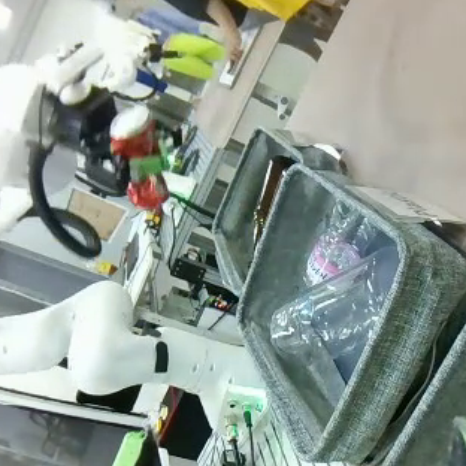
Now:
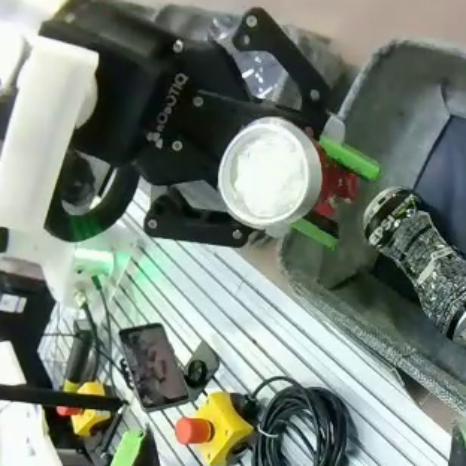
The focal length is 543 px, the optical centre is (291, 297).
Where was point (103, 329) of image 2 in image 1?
out of view
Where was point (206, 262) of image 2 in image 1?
hidden
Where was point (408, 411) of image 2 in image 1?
out of view
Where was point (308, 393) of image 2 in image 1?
out of view
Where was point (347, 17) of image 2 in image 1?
out of view
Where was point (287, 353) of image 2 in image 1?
out of view
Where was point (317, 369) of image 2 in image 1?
out of view
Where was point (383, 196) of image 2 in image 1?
out of view
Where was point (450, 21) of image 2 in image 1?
out of view
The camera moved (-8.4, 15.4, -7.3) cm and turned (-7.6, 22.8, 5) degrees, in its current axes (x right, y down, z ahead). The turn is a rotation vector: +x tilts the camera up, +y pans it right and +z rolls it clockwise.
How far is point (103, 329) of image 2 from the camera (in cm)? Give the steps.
Same point in image 1: out of view, so can't triangulate
Depth ≈ 100.2 cm
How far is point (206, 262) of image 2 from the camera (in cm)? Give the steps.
Same point in image 1: hidden, so can't triangulate
Depth ≈ 86.7 cm
